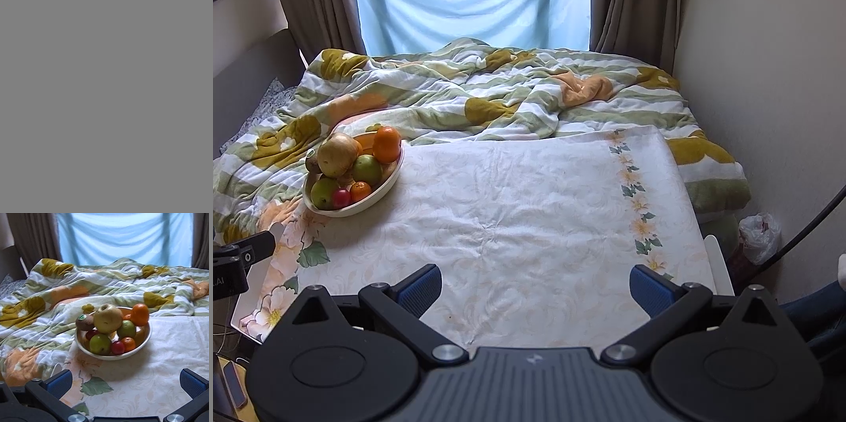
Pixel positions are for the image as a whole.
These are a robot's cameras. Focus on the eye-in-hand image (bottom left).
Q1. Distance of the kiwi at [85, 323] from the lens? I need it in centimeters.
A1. 40.0 centimeters

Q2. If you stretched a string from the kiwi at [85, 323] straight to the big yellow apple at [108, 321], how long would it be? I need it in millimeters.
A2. 65 millimeters

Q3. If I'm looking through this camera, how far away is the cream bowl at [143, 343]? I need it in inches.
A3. 14.4 inches

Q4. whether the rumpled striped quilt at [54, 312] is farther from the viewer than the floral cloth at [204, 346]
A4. Yes

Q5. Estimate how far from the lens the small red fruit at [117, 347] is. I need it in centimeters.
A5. 35.3 centimeters

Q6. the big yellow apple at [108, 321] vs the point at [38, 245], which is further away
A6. The point at [38, 245]

